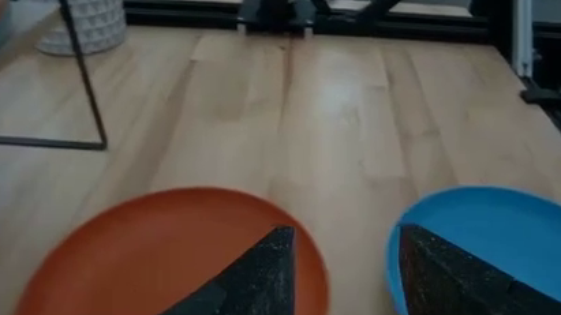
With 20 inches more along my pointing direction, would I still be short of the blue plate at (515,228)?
No
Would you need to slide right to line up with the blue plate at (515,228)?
Yes
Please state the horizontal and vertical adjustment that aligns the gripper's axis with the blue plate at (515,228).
Right: 6.4 inches, down: 4.7 inches
